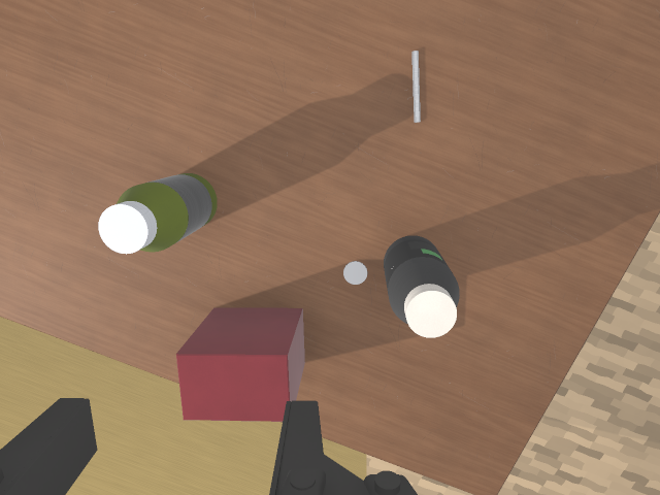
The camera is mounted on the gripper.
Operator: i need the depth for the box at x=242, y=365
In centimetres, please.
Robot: Somewhere near 32.7 cm.
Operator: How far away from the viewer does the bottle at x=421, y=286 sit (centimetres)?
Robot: I'd say 29.2 cm.
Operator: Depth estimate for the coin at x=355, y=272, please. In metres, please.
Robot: It's 0.397 m away.
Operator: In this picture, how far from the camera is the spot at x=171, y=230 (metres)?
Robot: The spot at x=171, y=230 sits about 0.309 m away.
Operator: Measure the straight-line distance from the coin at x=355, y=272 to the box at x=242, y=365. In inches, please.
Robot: About 4.8 in.
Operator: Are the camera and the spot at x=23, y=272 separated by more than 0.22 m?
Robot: Yes
